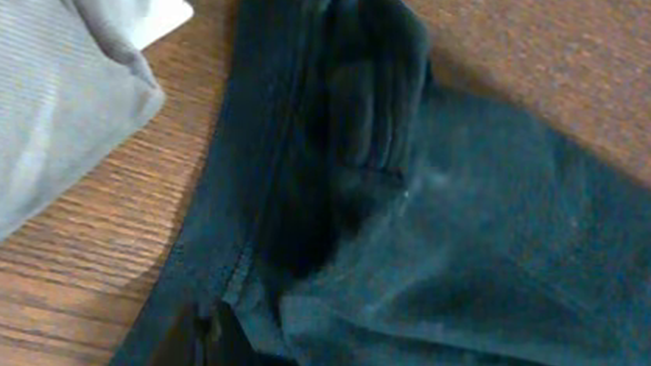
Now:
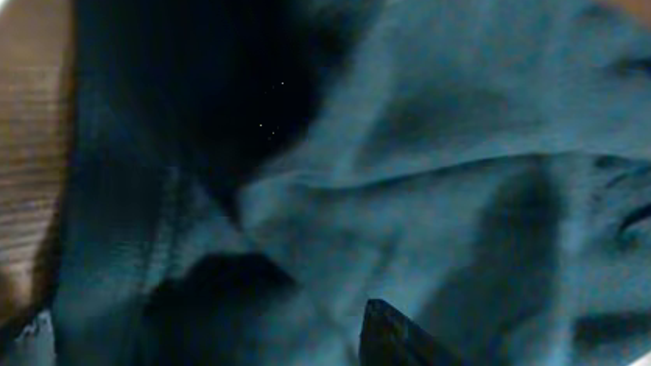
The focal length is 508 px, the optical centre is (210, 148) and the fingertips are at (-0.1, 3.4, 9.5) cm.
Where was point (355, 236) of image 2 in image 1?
out of view
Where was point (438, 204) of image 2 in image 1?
out of view
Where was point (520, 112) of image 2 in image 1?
[586, 333]
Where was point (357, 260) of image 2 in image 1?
out of view
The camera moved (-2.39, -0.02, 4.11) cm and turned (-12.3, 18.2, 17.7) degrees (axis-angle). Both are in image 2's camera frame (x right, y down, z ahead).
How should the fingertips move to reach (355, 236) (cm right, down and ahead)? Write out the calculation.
In image 1: out of view, so can't triangulate
Estimated depth: about 13.2 cm
Right of the camera = (x - centre x) * depth / focal length = (355 - 210) * 13.2 / 508 = 3.8 cm
Down from the camera = (y - centre y) * depth / focal length = (236 - 148) * 13.2 / 508 = 2.3 cm
From the fingertips = (right, down, depth) - fingertips = (3.8, 2.3, 13.2) - (-0.1, 3.4, 9.5) = (3.9, -1.1, 3.7) cm
Is that point where the fingertips would close? no
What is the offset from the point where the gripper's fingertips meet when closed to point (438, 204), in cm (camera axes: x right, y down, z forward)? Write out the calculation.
In image 1: out of view, so can't triangulate
Estimated depth: about 14.4 cm
Right of the camera = (x - centre x) * depth / focal length = (438 - 210) * 14.4 / 508 = 6.5 cm
Down from the camera = (y - centre y) * depth / focal length = (204 - 148) * 14.4 / 508 = 1.6 cm
From the fingertips = (right, down, depth) - fingertips = (6.5, 1.6, 14.4) - (-0.1, 3.4, 9.5) = (6.6, -1.8, 4.9) cm
Is that point where the fingertips would close? no
